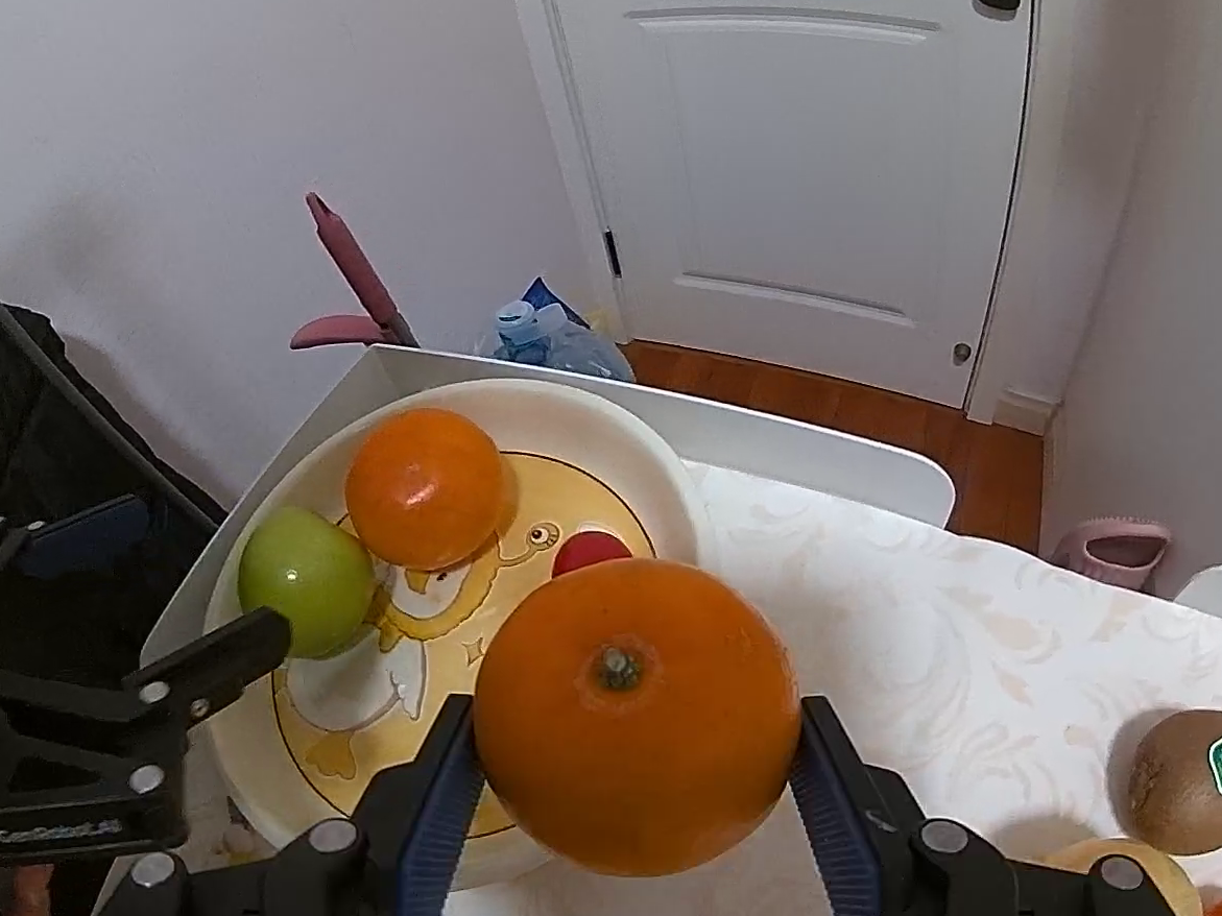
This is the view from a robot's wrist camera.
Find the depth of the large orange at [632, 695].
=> 9.2 cm from the camera.
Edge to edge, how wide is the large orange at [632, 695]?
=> Around 5.3 cm, I'd say.
